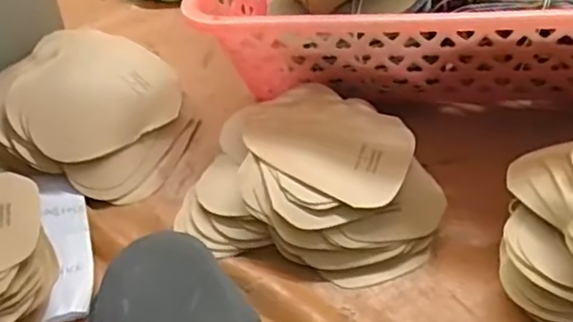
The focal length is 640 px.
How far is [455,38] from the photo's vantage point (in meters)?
0.49

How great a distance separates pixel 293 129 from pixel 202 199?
0.09 metres

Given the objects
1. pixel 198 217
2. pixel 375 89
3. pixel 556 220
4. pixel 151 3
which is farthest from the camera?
pixel 151 3

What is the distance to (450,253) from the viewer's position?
1.604 feet

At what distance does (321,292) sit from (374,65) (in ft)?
0.64

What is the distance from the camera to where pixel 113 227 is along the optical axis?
512 mm

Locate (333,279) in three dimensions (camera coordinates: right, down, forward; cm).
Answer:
(3.5, 8.8, 47.5)

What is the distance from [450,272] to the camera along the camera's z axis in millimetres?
478

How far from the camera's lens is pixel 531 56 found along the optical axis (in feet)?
1.61

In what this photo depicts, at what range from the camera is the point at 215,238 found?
49.5 cm

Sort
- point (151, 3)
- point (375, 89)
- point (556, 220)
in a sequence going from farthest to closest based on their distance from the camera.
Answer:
1. point (151, 3)
2. point (375, 89)
3. point (556, 220)

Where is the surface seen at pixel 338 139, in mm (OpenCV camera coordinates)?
(42, -17, 513)

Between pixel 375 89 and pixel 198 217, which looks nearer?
pixel 198 217

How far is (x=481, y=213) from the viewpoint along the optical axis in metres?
0.52

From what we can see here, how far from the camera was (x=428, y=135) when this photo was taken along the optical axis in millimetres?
601

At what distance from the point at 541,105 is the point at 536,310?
233mm

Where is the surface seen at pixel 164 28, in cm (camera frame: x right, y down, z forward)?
(-13.4, -14.5, 69.8)

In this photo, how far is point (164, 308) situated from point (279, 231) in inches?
3.99

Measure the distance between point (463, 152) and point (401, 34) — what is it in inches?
5.65

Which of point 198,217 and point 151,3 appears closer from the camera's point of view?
point 198,217

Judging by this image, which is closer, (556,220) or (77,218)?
(556,220)

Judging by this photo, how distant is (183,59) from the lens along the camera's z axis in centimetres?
65.9

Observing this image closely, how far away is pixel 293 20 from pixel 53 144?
8.69 inches
